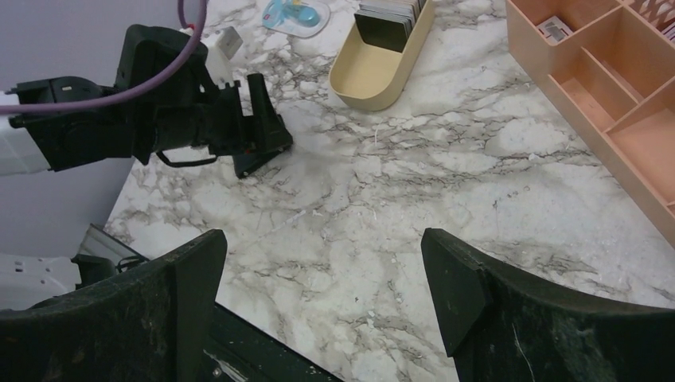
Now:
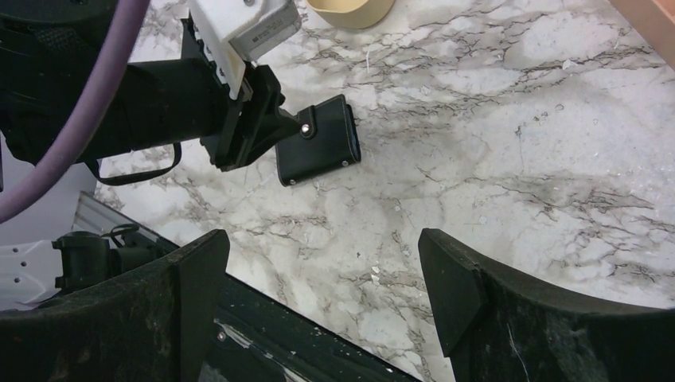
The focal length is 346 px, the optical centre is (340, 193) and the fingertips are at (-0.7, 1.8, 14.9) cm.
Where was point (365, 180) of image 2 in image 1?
[367, 235]
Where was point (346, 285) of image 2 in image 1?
[343, 326]
